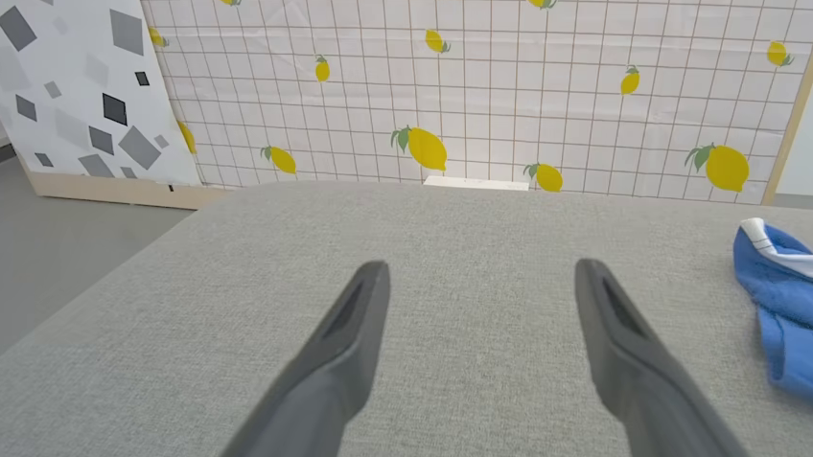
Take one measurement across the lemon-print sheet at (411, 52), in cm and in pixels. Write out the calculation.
Real size ≈ 123.4 cm
Edge pixels: (157, 47), (809, 60)
Apparent size = √((809 - 157)² + (60 - 47)²) = 652 px
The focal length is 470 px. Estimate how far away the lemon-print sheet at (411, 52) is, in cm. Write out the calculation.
Depth = focal length · real size / apparent size = 470 · 123.4 / 652 = 89.0 cm
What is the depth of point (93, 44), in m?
0.985
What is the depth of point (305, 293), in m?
0.325
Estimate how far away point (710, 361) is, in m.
0.254
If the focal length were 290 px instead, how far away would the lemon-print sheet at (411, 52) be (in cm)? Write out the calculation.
Depth = focal length · real size / apparent size = 290 · 123.4 / 652 = 54.9 cm
